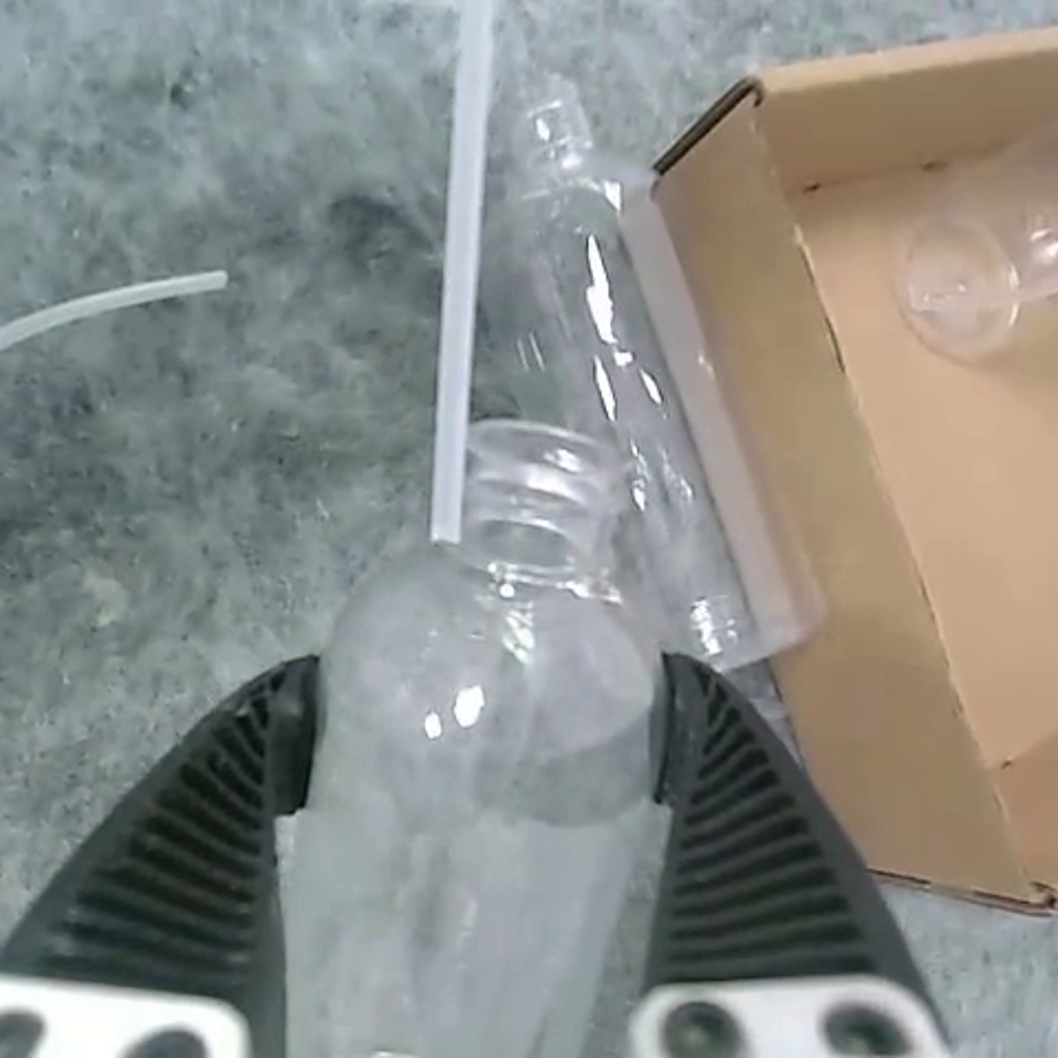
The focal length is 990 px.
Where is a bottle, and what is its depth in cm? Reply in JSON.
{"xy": [474, 825], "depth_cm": 13.0}
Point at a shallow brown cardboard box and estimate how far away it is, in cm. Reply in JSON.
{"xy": [992, 699], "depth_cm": 23.9}
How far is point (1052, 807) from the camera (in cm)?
20.1
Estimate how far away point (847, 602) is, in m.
0.188
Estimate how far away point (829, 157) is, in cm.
22.0
